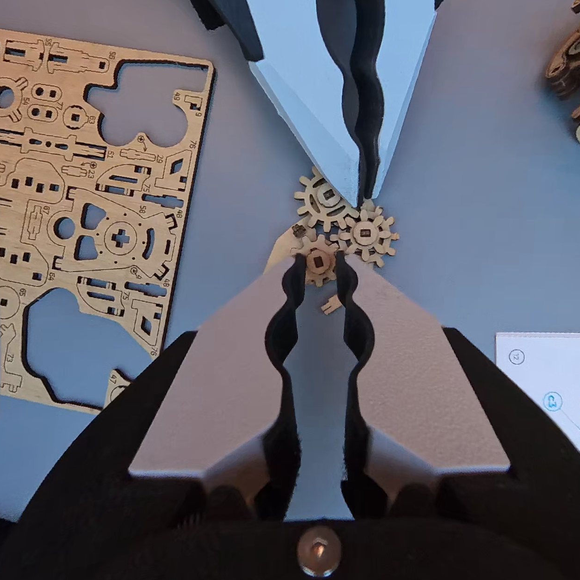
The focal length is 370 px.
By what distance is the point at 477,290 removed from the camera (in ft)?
0.508

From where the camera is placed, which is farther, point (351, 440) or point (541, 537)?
point (351, 440)

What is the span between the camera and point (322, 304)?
166 mm

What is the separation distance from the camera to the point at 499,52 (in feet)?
0.507

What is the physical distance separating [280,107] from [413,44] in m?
0.047

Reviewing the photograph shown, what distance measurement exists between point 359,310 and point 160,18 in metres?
0.171

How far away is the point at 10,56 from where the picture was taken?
18.9 centimetres

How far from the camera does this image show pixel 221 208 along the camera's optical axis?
174 mm

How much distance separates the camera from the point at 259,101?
172 millimetres

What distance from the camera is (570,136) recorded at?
149 millimetres

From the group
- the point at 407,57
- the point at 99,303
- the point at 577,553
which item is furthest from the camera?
the point at 99,303

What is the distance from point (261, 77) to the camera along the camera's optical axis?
116mm

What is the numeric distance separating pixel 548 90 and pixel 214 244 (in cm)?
16.0

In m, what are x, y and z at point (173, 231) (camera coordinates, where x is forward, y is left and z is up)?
(0.175, 0.051, 0.026)

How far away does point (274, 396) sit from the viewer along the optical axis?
78 millimetres

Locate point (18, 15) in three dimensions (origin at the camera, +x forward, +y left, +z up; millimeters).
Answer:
(190, 127, 129)

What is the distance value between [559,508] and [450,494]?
0.016 metres

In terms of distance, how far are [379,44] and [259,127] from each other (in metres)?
0.070

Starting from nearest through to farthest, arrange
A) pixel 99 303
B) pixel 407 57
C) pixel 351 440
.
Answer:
pixel 351 440 < pixel 407 57 < pixel 99 303

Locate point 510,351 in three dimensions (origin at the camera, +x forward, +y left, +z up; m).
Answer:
(0.152, -0.095, -0.027)

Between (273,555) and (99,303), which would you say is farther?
(99,303)

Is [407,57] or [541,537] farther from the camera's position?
[407,57]

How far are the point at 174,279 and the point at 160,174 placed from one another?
0.048 m
